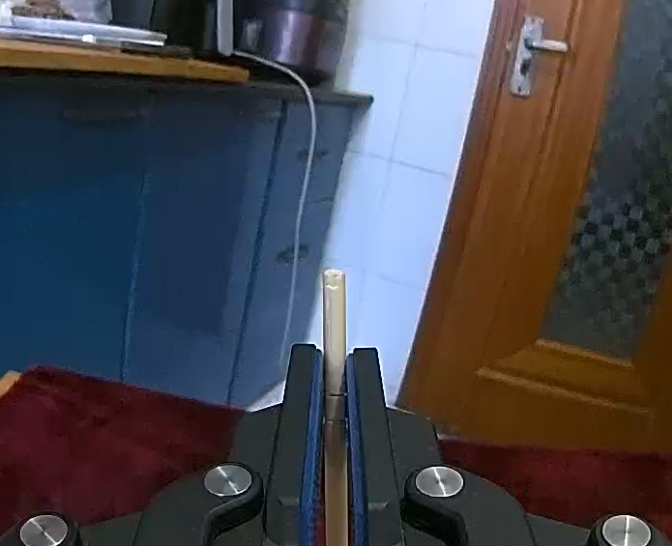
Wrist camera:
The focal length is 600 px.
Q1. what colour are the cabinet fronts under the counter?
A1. The cabinet fronts are blue.

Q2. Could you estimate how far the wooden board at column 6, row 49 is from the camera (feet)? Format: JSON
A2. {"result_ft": 1.6}

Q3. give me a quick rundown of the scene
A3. A black gripper with blue-lined jaws is holding a thin tan stick upright, with a dark red surface below it. Behind it are cabinets under a countertop with some items on top, and a white cable hangs down in front. To the right there's a white tiled wall and a wooden door with a textured glass panel.

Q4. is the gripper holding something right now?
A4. Yes, there's a thin, light tan stick held upright between its jaws.

